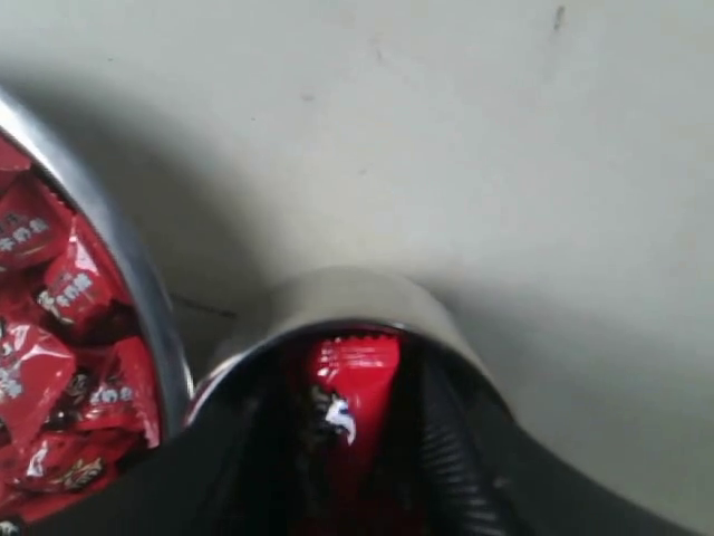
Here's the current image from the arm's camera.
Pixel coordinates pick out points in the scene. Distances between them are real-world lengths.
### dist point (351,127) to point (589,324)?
about 0.100 m

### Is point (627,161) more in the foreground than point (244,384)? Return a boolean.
false

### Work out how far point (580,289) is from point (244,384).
about 0.125 m

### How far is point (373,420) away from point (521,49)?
about 0.128 m

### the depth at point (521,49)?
about 0.175 m

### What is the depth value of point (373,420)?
about 0.102 m

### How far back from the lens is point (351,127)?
about 0.174 m

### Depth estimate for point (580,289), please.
about 0.181 m

